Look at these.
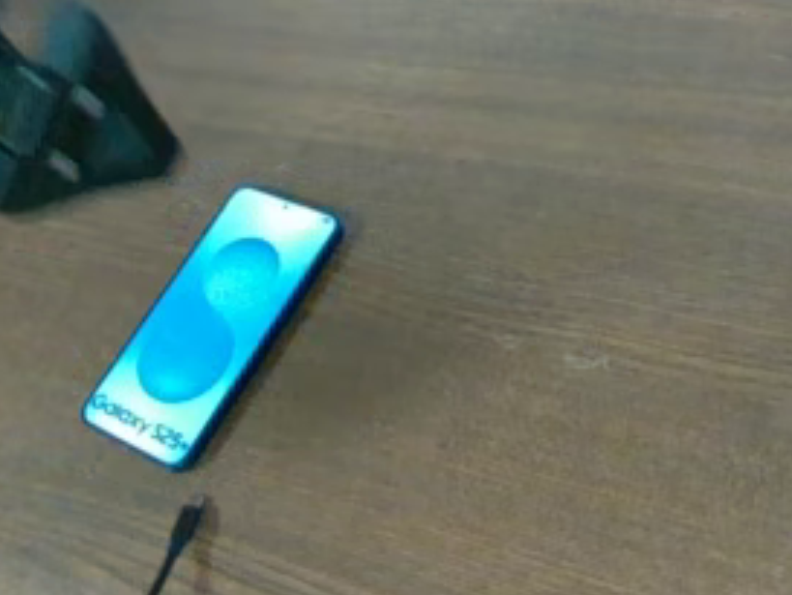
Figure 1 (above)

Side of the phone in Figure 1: left.
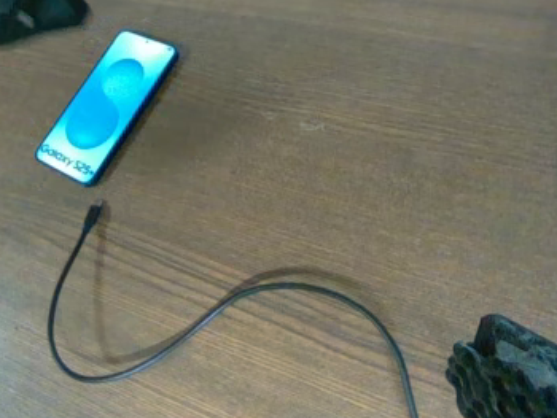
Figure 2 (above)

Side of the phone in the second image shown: left.
